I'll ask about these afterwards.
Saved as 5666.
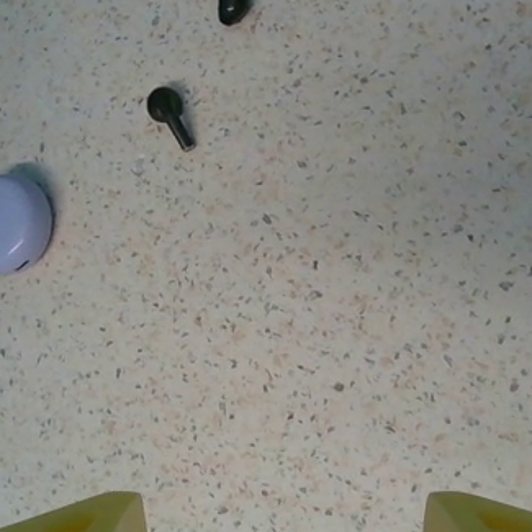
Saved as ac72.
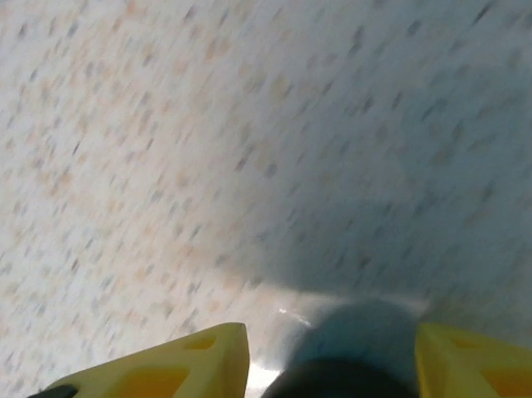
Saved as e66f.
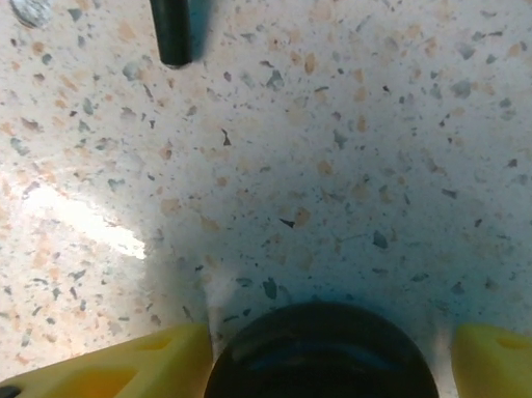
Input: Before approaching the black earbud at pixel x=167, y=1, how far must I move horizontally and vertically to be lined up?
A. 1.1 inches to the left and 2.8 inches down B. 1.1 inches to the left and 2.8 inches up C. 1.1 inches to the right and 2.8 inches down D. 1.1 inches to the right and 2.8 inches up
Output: B
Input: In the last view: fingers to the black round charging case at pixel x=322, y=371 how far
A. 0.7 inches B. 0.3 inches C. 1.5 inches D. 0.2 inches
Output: A
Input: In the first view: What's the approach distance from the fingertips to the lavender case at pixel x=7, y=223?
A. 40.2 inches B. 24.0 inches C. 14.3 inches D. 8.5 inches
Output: D
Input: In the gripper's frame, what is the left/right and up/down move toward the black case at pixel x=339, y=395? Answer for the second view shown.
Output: 0.1 inches to the right and 0.5 inches down
